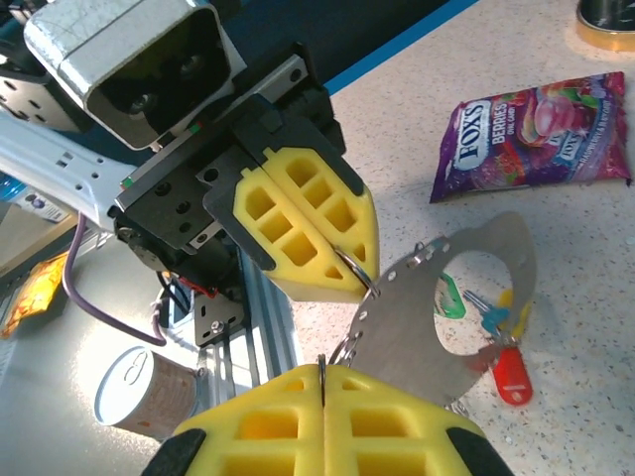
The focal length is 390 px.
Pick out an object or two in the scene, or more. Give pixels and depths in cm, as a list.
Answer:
- table (575, 417): 24.3 cm

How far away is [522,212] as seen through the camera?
346mm

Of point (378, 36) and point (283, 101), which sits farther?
point (378, 36)

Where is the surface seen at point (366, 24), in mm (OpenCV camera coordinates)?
(80, -368, 651)

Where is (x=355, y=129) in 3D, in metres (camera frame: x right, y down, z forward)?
(0.052, -0.158, 0.546)

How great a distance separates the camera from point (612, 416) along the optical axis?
0.771ft

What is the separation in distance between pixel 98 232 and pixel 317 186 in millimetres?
748

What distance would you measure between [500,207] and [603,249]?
9.0 cm

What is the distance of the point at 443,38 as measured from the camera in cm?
57.9

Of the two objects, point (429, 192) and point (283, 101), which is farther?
point (429, 192)

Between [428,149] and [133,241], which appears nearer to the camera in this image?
[133,241]

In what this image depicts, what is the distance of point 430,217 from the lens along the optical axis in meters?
0.392

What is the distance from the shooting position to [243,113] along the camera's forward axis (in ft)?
0.498

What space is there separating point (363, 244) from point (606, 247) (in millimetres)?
254

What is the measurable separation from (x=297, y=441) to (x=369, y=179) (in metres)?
0.427

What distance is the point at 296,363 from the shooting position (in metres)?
0.368

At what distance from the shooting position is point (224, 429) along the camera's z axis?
64 millimetres

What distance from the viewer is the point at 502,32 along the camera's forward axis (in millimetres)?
517
